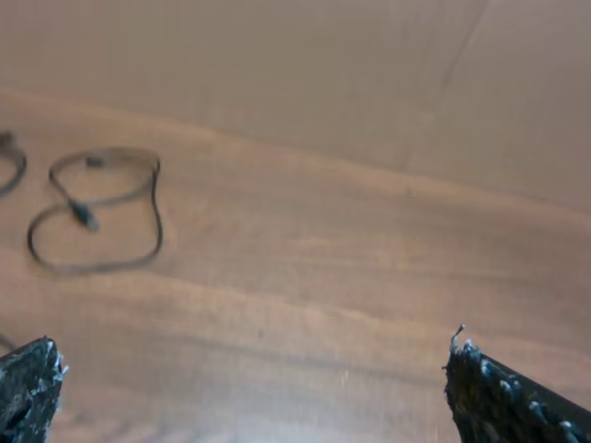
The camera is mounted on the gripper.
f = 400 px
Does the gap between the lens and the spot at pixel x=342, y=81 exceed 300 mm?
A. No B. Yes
B.
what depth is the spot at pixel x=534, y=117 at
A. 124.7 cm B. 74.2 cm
B.
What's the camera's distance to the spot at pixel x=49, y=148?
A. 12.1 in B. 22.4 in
B.
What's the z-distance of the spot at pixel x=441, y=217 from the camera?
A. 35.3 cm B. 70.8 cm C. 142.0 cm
B.
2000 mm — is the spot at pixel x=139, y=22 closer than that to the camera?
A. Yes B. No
A.
